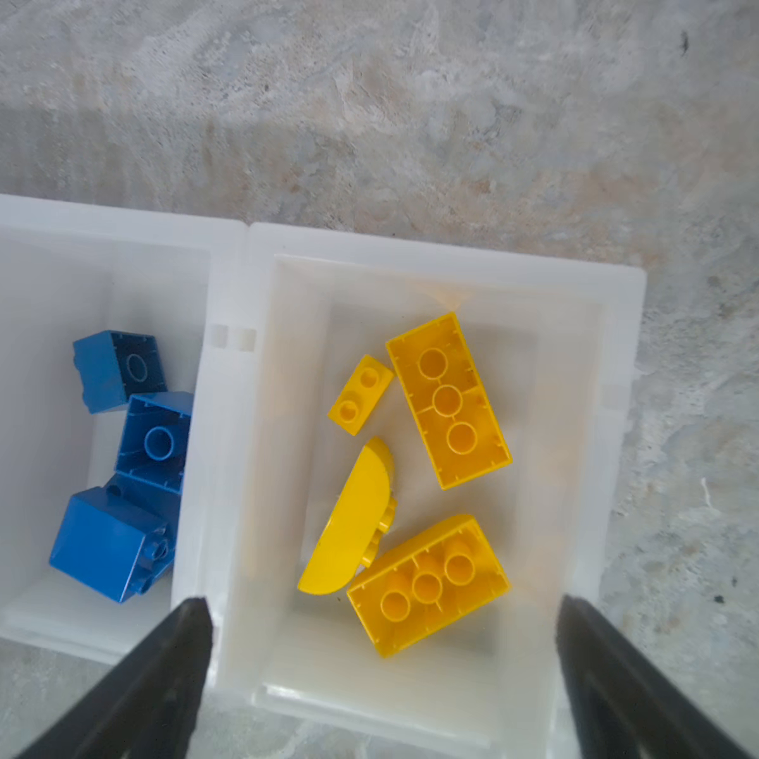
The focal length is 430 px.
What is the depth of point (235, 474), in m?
0.138
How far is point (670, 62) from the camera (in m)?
0.195
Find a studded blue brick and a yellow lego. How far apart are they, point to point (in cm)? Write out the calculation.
Studded blue brick: at (117, 365), depth ≈ 19.1 cm
Yellow lego: at (430, 354), depth ≈ 18.5 cm
Difference across the image ≈ 14.0 cm
Depth difference = 19.1 − 18.5 = 0.6 cm
Straight-line distance = √(difference across the image² + depth difference²) = √(14.0² + 0.6²) = 14.0 cm
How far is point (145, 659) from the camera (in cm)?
7.4
